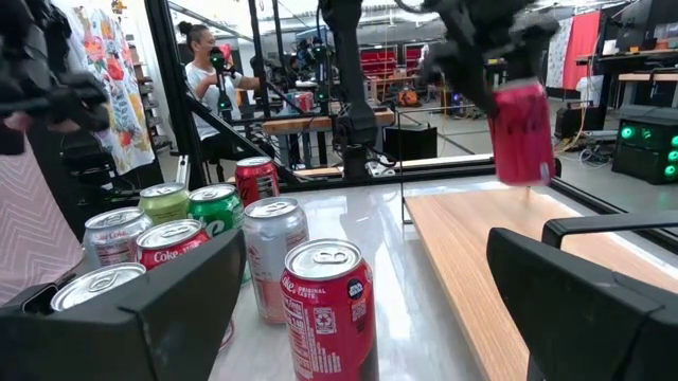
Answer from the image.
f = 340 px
Prompt: Any idea how far the can @ (521, 132) is from the board @ (478, 254) (millimetres)? Answer in JSON.
Response: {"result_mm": 157}

Prompt: What's the physical length of the can (millimetres)? Answer in JSON.
Response: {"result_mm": 129}

Prompt: Need depth of the can from the camera. I need it in millimetres. Answer in JSON.
Response: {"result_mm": 404}

Prompt: What's the camera depth reading for the board (millimetres)? Answer in JSON.
Response: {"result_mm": 368}

